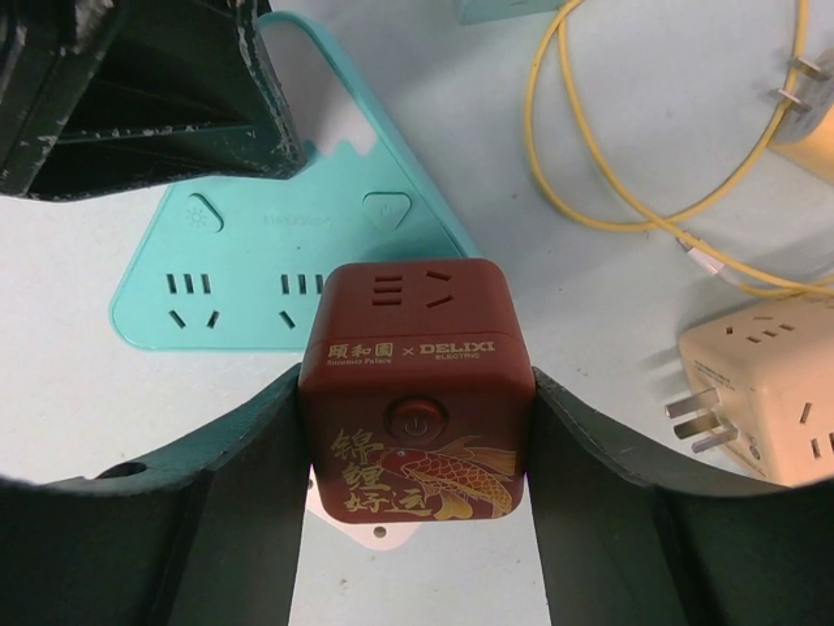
<question>Numbering the items starting from the image's left edge, which gets number 1, the red cube plug adapter at (417,406) or the beige cube adapter at (769,406)?</question>
<answer>the red cube plug adapter</answer>
<question>If you tore the picture into two strips with a vertical tear separating the red cube plug adapter at (417,406) from the beige cube adapter at (769,406), which strip would the beige cube adapter at (769,406) be on, the right or left strip?</question>
<answer>right</answer>
<question>Would an on-camera flash light the red cube plug adapter at (417,406) more strongly than the beige cube adapter at (769,406)?</question>
<answer>yes</answer>
<question>If depth keying removed only the more distant of the beige cube adapter at (769,406) and the red cube plug adapter at (417,406), would the red cube plug adapter at (417,406) stay in the picture?</question>
<answer>yes</answer>
